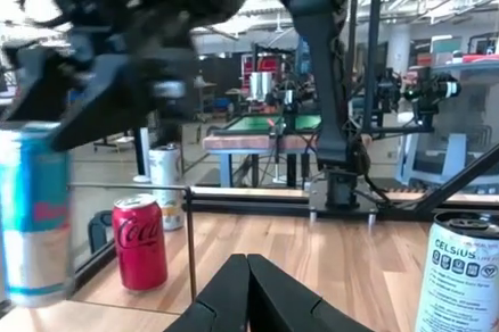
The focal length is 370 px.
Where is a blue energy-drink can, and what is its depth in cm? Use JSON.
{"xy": [31, 168], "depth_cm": 24.0}
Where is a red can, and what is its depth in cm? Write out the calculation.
Location: (137, 210)
Edge pixels: (134, 196), (144, 289)
Size in the image = √((144 − 134)² + (289 − 196)²) = 94 px
True size ≈ 12.7 cm
Depth = focal length × true size ÷ size in the image = 370 × 12.7 ÷ 94 = 50.0 cm
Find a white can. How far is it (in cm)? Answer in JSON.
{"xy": [474, 248], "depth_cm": 25.5}
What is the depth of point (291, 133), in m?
1.745
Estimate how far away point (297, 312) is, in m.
0.069
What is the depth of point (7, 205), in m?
0.248
